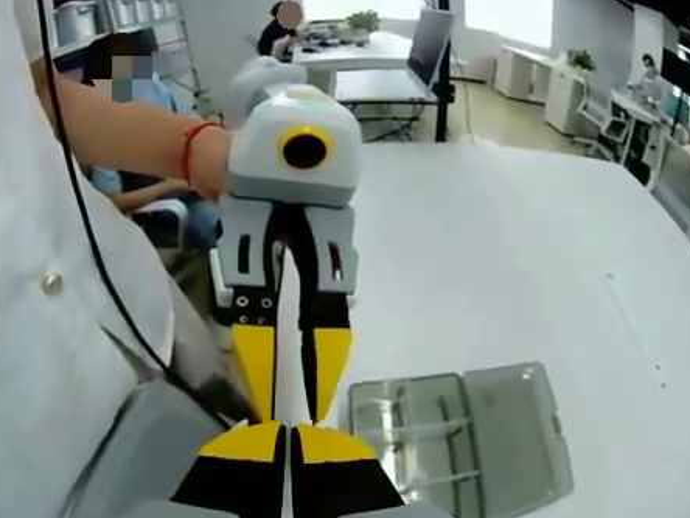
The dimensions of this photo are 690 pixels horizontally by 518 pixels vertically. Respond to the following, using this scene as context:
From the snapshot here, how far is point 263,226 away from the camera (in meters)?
0.183

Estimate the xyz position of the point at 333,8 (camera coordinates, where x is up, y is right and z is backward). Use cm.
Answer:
(343.6, 1.4, -357.1)

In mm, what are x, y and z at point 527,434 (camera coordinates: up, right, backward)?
(-178, 204, -275)

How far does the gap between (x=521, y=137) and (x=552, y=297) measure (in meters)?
3.005

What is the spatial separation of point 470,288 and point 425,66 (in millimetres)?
694

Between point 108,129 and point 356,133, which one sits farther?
point 108,129

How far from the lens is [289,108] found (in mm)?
150

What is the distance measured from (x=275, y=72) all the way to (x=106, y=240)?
165mm

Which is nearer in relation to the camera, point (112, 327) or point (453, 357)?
point (112, 327)

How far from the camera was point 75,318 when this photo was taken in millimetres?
139

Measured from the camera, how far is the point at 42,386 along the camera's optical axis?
110mm

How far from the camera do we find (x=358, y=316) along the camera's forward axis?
41.7cm

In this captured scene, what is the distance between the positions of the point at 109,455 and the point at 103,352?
76 millimetres

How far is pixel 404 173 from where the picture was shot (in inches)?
26.86

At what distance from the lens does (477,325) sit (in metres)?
0.405

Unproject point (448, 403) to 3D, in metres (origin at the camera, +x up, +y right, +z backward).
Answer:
(-0.151, 0.116, -0.318)

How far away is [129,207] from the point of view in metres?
0.925

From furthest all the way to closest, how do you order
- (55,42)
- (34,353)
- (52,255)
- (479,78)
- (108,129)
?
(479,78) → (55,42) → (108,129) → (52,255) → (34,353)

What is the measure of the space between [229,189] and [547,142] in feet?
11.727

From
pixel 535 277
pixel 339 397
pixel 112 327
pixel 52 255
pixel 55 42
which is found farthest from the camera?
pixel 55 42

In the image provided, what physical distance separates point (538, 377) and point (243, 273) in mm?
343

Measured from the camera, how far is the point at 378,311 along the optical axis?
42.2 cm

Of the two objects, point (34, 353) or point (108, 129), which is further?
point (108, 129)
